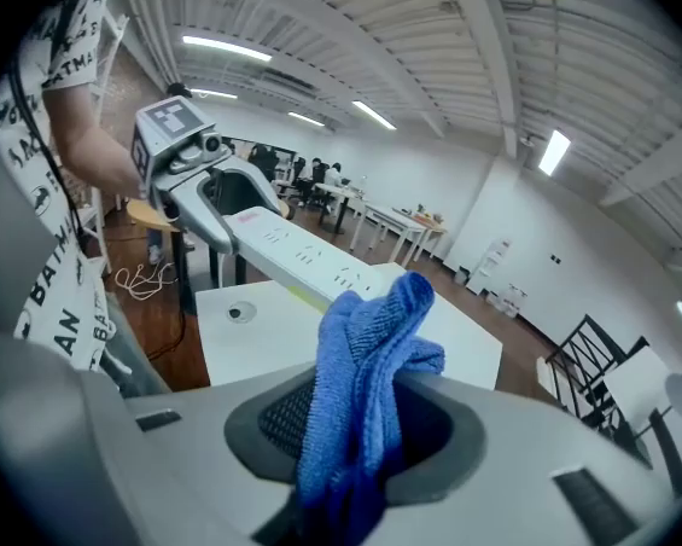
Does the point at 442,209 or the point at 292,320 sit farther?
the point at 442,209

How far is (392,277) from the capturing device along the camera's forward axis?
0.712 meters

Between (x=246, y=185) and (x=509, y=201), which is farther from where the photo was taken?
(x=509, y=201)

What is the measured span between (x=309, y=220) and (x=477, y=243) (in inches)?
129.83

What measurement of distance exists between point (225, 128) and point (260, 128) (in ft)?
3.239

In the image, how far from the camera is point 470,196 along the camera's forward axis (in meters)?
2.874

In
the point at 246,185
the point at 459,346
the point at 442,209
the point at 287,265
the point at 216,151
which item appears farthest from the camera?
the point at 442,209

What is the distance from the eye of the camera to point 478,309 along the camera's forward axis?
234.7 centimetres

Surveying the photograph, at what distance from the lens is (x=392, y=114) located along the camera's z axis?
340.5 centimetres

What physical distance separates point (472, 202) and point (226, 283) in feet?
13.268

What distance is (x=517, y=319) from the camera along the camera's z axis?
2421 mm

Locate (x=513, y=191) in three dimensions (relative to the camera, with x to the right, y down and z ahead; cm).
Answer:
(294.7, -143.5, 220.1)

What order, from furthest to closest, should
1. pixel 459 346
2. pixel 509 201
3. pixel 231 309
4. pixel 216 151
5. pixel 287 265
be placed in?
pixel 509 201
pixel 459 346
pixel 231 309
pixel 216 151
pixel 287 265

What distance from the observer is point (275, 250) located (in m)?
0.154

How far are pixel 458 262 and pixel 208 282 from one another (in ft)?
12.551

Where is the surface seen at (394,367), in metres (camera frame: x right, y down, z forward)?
(0.027, 0.050, 0.086)

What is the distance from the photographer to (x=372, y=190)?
4.395m

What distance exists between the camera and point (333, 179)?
138.89 inches

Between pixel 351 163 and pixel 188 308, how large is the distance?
511.7 centimetres

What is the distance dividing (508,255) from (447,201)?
5.245ft

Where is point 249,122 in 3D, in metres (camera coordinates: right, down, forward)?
(-2.654, -4.211, 4.014)

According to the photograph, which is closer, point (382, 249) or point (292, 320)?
point (292, 320)

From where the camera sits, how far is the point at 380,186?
4.221 meters
